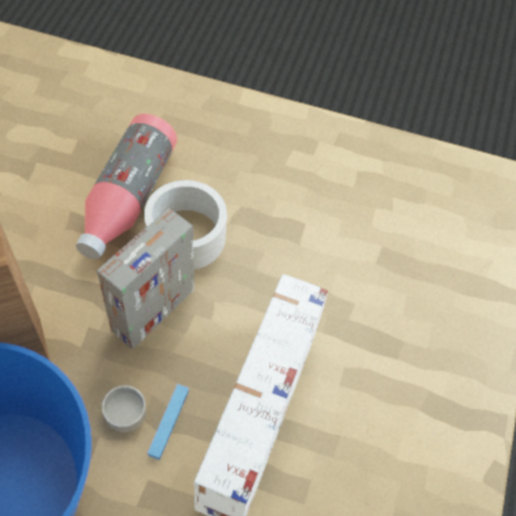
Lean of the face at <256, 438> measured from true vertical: 90 deg
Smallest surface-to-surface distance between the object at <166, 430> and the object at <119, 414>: 2cm
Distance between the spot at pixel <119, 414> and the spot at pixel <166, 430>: 5cm
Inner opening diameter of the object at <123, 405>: 4cm
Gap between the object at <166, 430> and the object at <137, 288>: 7cm
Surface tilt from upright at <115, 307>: 0 deg
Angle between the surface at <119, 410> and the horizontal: 0 deg
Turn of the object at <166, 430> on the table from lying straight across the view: 71 deg
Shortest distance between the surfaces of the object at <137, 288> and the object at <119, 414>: 5cm
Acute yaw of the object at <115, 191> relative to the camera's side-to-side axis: 71 deg
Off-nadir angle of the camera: 32 deg
